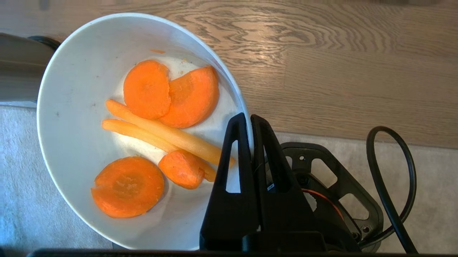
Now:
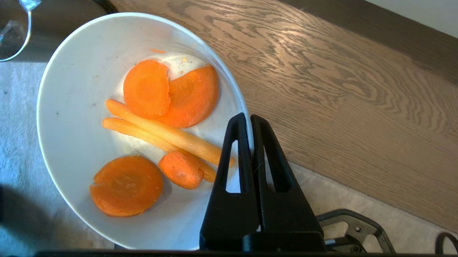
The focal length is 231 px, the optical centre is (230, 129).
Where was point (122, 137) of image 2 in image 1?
moved
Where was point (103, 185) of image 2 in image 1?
moved
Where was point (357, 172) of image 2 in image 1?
[329, 118]
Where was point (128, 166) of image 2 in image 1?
moved
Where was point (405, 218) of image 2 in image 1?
[396, 150]
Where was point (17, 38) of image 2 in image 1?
out of view
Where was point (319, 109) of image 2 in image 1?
[267, 70]
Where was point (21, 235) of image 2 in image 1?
out of view
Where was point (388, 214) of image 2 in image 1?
[377, 152]
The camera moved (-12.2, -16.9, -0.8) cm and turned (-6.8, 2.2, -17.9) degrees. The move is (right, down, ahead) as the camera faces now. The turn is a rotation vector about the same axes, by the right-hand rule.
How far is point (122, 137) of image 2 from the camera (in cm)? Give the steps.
Match in image 1: it moved, so can't triangulate
Estimated depth ≈ 16.2 cm
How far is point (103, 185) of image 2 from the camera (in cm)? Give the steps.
Match in image 1: it moved, so can't triangulate
Estimated depth ≈ 14.0 cm
